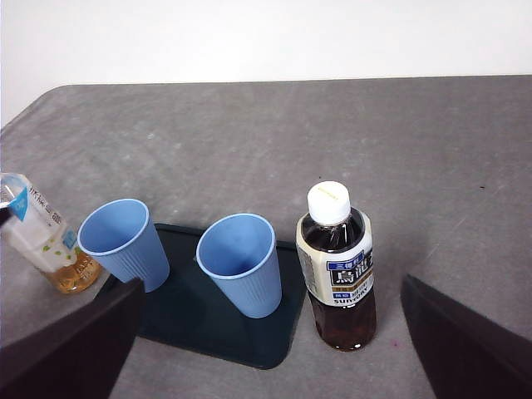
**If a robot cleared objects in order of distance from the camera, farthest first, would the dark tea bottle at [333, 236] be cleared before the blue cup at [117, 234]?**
no

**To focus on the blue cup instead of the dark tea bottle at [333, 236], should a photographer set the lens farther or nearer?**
farther

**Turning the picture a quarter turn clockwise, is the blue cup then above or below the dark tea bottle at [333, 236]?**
above

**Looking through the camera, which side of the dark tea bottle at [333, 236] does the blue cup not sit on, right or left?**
right

